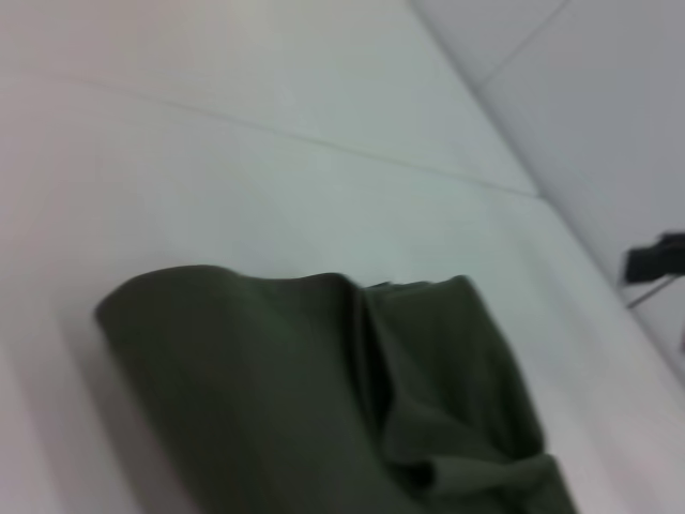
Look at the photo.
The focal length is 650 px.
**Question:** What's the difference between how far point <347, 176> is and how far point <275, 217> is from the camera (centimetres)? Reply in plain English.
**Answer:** Point <347, 176> sits 11 cm further back.

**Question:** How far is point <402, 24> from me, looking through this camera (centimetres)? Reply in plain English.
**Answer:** Around 94 cm.

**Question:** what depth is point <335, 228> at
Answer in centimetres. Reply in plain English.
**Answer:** The depth is 47 cm.

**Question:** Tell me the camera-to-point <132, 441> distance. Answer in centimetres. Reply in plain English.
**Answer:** It's roughly 26 cm from the lens.

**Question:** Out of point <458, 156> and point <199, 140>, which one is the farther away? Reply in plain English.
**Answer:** Farther: point <458, 156>

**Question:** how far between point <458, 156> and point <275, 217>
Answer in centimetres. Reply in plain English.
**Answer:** approx 39 cm

